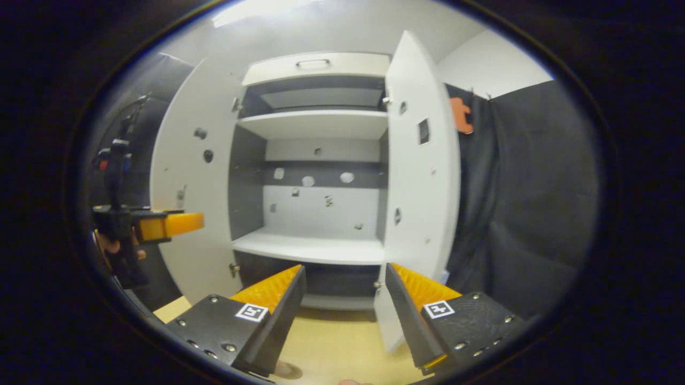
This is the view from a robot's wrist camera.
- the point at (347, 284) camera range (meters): 0.592
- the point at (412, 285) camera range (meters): 0.096
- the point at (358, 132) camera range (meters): 0.554
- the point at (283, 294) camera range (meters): 0.088
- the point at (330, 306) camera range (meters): 0.449
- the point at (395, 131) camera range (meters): 0.349
